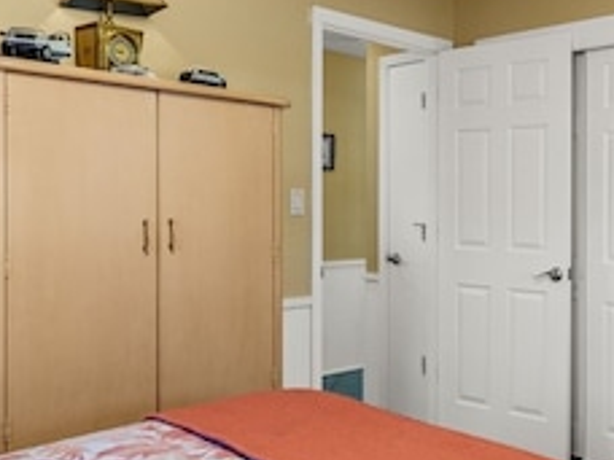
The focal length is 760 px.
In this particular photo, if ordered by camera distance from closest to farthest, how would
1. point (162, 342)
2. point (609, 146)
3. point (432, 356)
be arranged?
point (162, 342)
point (609, 146)
point (432, 356)

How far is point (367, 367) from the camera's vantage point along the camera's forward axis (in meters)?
4.79

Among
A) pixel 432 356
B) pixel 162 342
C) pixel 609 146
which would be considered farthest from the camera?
pixel 432 356

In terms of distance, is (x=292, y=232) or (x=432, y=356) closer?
(x=292, y=232)

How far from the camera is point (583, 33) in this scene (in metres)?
3.32

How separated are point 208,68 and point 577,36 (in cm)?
163

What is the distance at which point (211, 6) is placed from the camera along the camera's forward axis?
3.19 meters

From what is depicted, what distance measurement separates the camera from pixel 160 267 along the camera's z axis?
2672 millimetres

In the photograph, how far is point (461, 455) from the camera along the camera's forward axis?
1.73 metres

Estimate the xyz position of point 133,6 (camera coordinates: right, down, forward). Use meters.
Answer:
(-0.58, -0.80, 2.95)

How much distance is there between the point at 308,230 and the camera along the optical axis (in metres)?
3.44

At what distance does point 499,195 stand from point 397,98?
104 cm

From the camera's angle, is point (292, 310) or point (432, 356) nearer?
point (292, 310)

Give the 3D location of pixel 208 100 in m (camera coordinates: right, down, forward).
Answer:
(-0.31, -0.45, 2.78)

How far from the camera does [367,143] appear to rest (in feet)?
17.5

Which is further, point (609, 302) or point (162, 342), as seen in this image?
point (609, 302)

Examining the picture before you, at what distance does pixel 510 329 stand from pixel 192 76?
1.88m

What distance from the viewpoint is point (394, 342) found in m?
4.40

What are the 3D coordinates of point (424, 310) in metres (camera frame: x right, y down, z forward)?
(0.66, 0.45, 4.16)

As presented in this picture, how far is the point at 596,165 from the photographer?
11.0 feet

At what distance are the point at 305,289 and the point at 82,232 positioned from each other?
3.76ft

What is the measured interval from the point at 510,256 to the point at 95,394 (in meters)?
1.96

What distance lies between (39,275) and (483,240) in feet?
6.84
